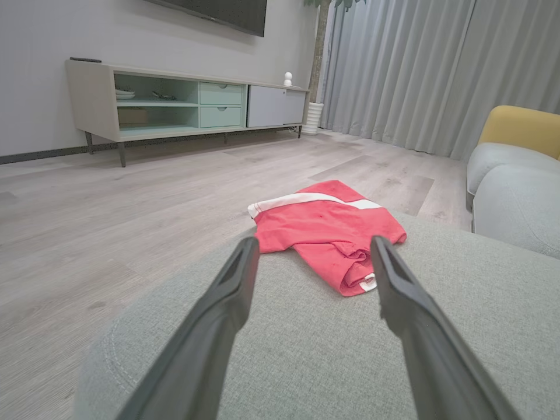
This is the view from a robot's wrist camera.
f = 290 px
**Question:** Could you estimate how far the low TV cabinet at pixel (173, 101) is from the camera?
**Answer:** Approx. 187.3 centimeters

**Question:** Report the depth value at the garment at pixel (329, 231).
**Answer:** Approx. 36.0 centimeters

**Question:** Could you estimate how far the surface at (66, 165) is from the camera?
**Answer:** Approx. 159.6 centimeters

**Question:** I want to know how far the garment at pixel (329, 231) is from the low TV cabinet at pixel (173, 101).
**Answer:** Approx. 181.8 centimeters

